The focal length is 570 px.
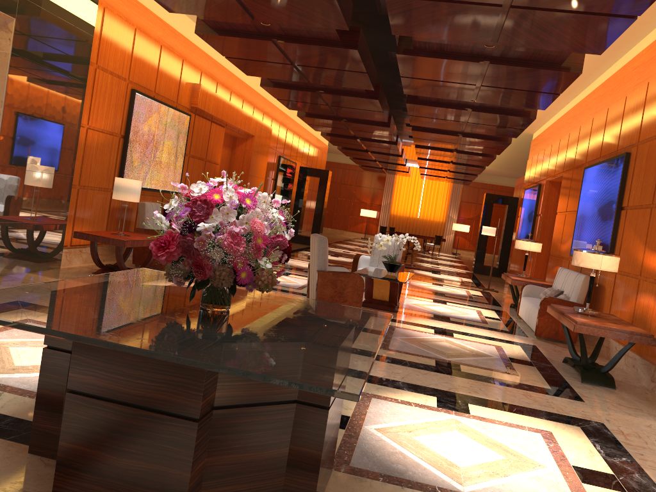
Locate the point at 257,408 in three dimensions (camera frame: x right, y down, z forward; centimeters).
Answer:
(-28, 73, 223)

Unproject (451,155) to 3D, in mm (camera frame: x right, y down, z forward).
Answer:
(3463, -1898, 15860)

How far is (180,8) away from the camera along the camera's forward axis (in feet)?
21.1

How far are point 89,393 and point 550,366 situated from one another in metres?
5.20

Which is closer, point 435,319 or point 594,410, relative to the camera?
point 594,410

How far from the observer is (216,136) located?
38.5 ft

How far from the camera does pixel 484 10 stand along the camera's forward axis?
514cm

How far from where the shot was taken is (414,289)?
35.7 feet

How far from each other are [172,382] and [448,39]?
16.9 feet

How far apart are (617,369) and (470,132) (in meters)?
6.32

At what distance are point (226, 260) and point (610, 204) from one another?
21.8ft

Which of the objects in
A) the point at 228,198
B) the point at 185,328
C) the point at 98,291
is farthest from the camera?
the point at 98,291

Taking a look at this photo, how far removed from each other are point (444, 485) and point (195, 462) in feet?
4.74

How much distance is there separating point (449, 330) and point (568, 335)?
147 centimetres

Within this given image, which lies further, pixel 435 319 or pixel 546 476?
pixel 435 319

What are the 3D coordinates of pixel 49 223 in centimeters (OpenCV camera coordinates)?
(-339, 0, 692)

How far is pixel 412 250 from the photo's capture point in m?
24.3

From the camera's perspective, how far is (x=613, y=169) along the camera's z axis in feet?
25.1

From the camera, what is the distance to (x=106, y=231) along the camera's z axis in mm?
7554

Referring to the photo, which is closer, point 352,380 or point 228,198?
point 352,380

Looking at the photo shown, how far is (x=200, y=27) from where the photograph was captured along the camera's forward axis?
7.38 metres

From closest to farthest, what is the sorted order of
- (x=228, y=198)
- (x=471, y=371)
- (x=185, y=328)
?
(x=185, y=328) < (x=228, y=198) < (x=471, y=371)

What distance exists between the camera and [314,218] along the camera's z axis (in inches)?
721
